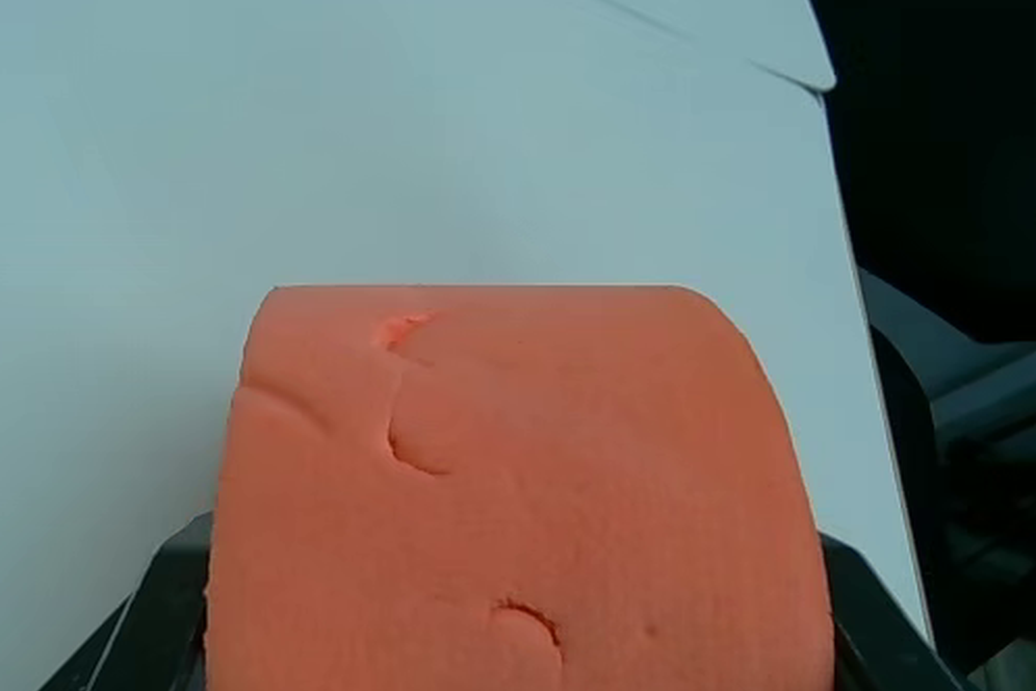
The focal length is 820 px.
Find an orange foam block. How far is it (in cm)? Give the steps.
Position in the image: (516, 567)
Opposite edges: (209, 613), (831, 613)
Size in the image = 831 − 209 = 622 px
True size ≈ 4.9 cm
Depth = focal length × true size ÷ size in the image = 820 × 4.9 ÷ 622 = 6.5 cm
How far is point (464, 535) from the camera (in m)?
0.065
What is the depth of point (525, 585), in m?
0.063
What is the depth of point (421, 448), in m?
0.069
